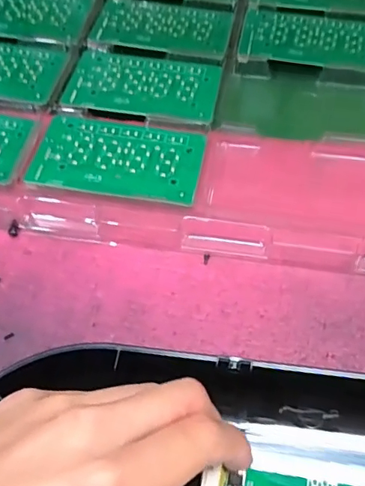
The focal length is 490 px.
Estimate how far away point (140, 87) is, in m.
0.351
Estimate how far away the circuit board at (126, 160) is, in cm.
31.9
